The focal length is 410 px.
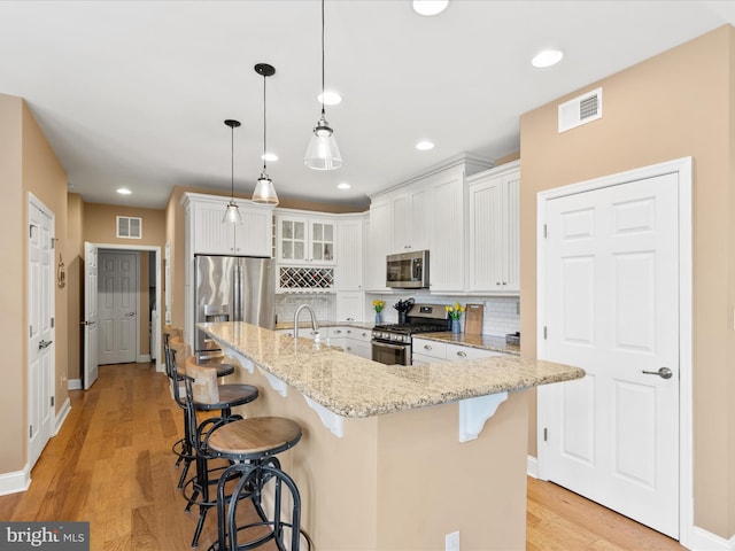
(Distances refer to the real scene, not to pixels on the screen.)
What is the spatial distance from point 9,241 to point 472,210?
3.81 meters

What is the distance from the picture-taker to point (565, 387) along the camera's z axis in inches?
113

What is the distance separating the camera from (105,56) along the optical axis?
2.41 meters

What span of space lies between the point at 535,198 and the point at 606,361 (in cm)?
125

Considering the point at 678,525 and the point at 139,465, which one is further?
the point at 139,465

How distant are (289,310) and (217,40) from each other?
4.48 m

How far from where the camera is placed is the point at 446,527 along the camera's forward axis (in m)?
1.54

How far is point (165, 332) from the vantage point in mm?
3576

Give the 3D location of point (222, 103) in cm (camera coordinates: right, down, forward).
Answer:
(-106, -125, 301)

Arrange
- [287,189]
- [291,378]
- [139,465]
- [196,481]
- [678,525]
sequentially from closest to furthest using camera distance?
1. [291,378]
2. [678,525]
3. [196,481]
4. [139,465]
5. [287,189]

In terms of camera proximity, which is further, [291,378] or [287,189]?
[287,189]

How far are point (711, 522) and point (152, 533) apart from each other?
3.04m

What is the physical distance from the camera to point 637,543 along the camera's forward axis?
2.27 m

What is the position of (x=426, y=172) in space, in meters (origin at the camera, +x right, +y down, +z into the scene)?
(0.67, -1.17, 4.68)

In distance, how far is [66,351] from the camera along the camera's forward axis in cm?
482

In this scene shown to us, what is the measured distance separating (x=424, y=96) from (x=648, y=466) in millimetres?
2731

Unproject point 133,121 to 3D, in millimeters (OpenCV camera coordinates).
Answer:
(-1882, -1244, 3316)

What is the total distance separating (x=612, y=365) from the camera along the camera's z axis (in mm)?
2602

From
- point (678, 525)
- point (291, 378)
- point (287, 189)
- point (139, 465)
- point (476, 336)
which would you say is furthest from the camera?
point (287, 189)

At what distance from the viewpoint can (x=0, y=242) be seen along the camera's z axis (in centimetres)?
291

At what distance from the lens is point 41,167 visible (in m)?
3.60

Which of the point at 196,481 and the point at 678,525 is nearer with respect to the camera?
the point at 678,525

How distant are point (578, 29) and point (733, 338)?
5.88 ft
